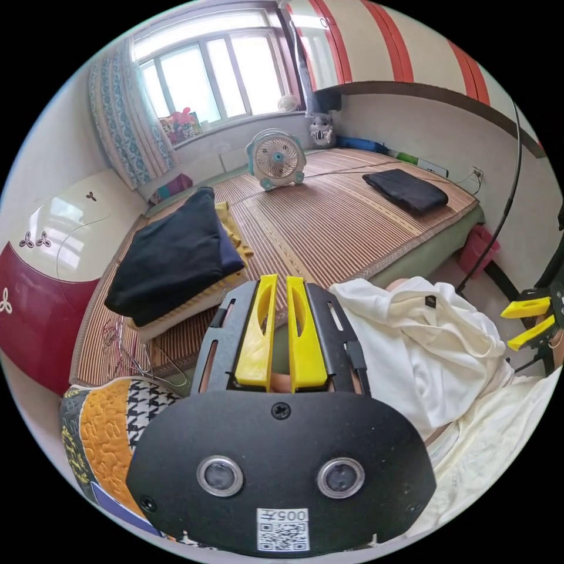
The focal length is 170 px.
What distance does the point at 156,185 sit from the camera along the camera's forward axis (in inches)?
55.04

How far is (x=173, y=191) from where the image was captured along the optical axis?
1557 mm

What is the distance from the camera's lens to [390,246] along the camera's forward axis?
50.8 centimetres

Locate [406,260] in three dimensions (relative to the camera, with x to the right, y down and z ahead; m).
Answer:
(0.423, -0.085, 0.473)

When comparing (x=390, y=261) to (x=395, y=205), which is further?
(x=395, y=205)

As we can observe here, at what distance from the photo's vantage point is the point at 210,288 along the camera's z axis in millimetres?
342

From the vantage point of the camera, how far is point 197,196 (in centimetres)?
46.5

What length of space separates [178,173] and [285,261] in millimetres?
1983

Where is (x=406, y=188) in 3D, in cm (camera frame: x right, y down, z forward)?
(64.3, -50.3, 63.3)

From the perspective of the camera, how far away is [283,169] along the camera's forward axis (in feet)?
2.908

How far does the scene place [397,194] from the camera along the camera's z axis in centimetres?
60.9

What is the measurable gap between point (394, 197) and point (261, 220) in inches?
25.70

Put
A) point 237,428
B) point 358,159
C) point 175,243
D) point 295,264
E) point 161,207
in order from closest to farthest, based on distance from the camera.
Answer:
point 237,428 < point 175,243 < point 295,264 < point 358,159 < point 161,207

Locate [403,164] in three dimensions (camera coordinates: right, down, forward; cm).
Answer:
(113.3, -114.0, 105.4)

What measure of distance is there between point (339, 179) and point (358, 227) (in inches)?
22.04

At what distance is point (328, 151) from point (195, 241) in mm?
2017

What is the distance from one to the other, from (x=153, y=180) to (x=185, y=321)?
1999 mm

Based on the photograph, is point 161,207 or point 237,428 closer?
point 237,428

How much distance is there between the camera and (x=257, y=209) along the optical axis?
809 millimetres

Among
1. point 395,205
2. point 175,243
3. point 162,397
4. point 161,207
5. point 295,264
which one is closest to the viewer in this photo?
point 162,397

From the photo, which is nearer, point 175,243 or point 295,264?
point 175,243

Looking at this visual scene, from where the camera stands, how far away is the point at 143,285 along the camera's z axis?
0.285 meters

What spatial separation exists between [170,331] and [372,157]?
2.047 m
